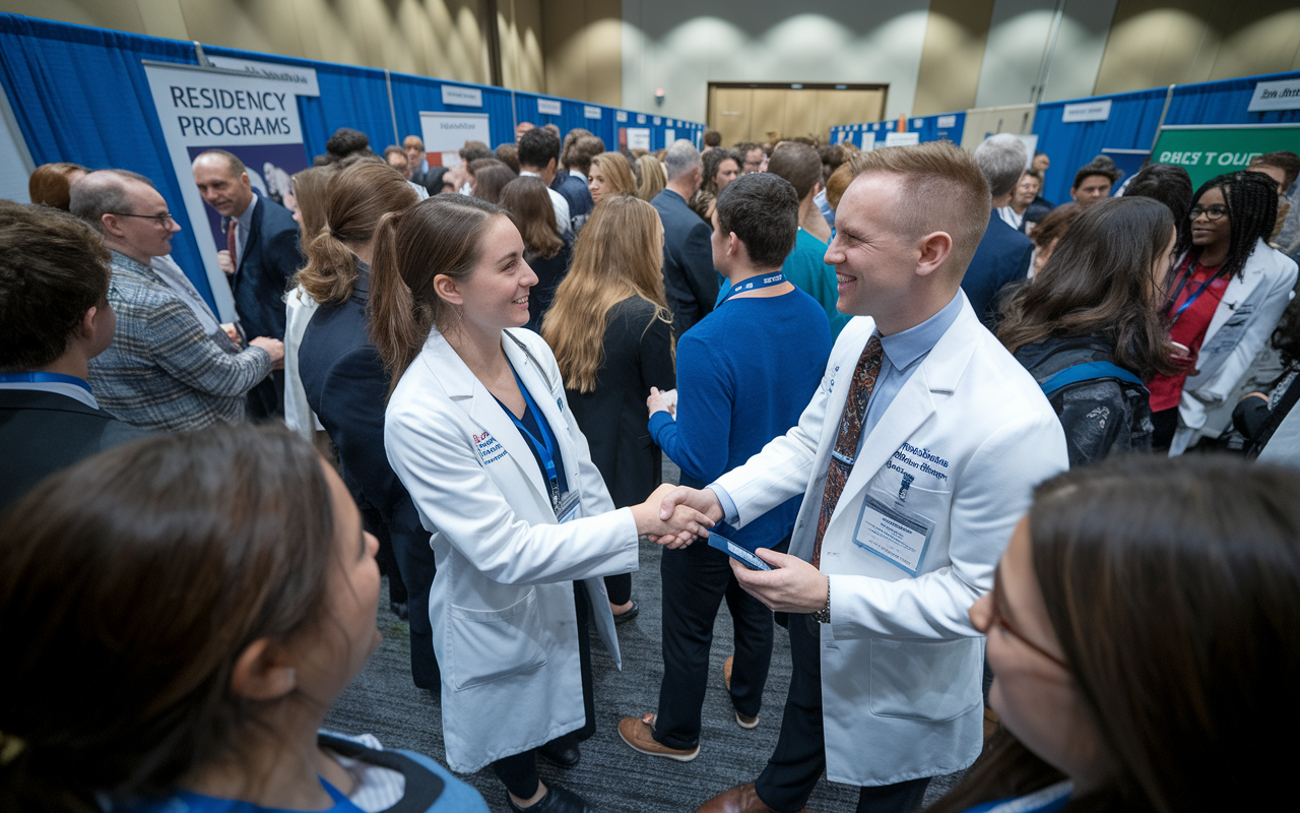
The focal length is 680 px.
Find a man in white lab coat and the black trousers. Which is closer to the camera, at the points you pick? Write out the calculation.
Man in white lab coat: at (894, 497), depth ≈ 109.8 cm
Black trousers: at (525, 761), depth ≈ 147.6 cm
Comparison: 109.8 < 147.6
Closer to the camera: man in white lab coat
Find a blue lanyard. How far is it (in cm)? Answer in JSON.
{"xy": [538, 444], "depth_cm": 137.4}
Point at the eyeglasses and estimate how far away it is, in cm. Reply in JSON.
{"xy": [1020, 634], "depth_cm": 67.0}
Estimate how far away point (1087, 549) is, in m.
0.612
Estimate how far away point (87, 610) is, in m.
0.572
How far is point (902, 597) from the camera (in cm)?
104.6
